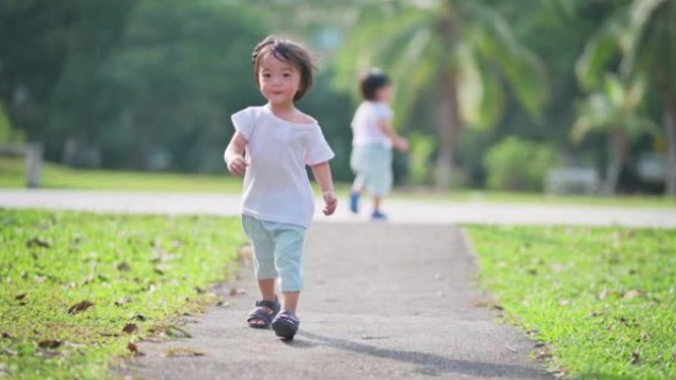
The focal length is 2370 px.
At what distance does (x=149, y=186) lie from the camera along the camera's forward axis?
48.5 metres

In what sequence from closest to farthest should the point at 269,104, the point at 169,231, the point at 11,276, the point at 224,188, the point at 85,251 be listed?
the point at 269,104
the point at 11,276
the point at 85,251
the point at 169,231
the point at 224,188

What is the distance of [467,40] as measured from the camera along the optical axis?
213 feet

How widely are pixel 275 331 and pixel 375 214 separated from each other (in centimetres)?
1534

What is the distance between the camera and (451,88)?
6863 centimetres

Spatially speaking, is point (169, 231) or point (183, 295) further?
point (169, 231)

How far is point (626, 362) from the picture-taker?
11586 millimetres

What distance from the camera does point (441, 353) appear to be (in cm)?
1187

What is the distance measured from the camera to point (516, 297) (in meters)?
16.5

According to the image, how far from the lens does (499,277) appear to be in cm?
1839

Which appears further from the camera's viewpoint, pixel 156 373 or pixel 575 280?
pixel 575 280

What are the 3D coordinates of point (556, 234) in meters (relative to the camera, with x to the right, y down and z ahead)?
(2.29, 0.46, 24.81)

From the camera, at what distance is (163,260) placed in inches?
740

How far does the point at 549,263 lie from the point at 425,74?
4545cm

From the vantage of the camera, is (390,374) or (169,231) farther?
(169,231)

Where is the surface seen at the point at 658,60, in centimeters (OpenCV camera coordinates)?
(877, -355, 6488)

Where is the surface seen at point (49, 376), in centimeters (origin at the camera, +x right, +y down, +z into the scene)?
(-118, 76, 968)

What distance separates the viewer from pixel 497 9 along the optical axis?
76.5 m

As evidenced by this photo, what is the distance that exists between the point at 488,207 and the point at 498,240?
11.4 meters

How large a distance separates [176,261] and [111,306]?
16.4ft

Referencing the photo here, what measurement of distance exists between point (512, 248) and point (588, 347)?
10.1m

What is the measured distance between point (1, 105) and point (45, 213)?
53.8 m

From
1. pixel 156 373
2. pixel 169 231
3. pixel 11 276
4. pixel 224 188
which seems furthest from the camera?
pixel 224 188
